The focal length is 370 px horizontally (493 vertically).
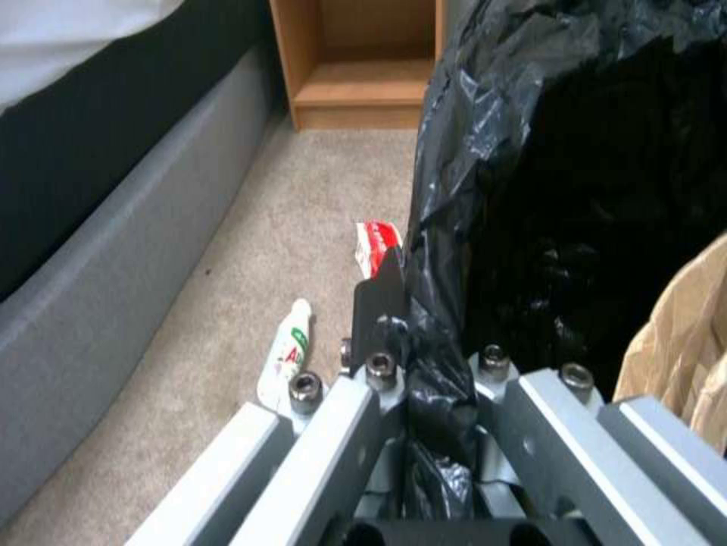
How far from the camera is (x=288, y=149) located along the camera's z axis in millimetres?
930

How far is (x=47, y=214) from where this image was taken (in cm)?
44.2

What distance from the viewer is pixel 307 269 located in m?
0.678

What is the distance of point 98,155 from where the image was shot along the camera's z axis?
0.494m

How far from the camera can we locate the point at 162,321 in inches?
24.94

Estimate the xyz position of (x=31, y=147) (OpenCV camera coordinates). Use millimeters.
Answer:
(-380, -110, 414)

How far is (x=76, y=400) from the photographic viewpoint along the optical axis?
0.492 metres

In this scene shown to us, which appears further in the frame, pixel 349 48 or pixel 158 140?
pixel 349 48

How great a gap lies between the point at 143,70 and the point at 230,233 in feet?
0.916

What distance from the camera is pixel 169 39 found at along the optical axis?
584 mm

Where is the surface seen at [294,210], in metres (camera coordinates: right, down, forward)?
(-0.148, -0.104, 0.787)

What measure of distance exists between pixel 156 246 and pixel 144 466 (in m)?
0.253

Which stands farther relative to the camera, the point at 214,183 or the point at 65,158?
the point at 214,183

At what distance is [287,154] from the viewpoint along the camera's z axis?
3.022 feet

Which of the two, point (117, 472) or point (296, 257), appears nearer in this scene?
point (117, 472)

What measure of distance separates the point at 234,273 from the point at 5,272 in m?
0.325

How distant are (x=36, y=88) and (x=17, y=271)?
0.521 feet
